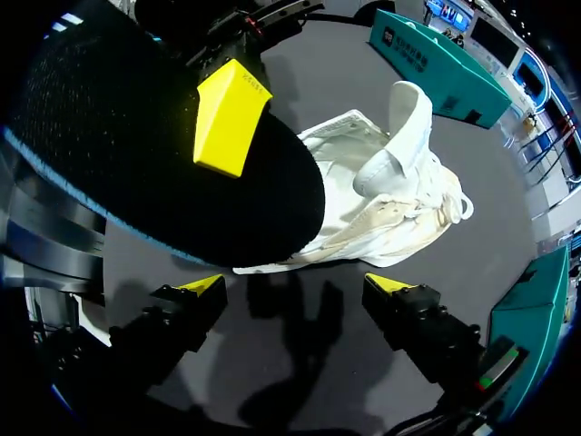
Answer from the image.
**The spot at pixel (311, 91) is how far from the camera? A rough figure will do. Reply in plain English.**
The z-distance from the camera to the spot at pixel (311, 91) is 289 millimeters.

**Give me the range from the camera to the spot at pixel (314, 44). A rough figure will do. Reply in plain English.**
The spot at pixel (314, 44) has a depth from the camera of 381 millimeters.

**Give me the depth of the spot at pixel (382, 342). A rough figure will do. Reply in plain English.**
Judging by eye, the spot at pixel (382, 342) is 159 millimeters from the camera.

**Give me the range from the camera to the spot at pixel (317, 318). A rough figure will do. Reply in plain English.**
Measured from the camera, the spot at pixel (317, 318) is 173 millimeters away.

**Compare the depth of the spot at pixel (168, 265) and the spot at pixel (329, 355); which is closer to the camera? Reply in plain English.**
Of the spot at pixel (168, 265) and the spot at pixel (329, 355), the lower depth value goes to the spot at pixel (329, 355).

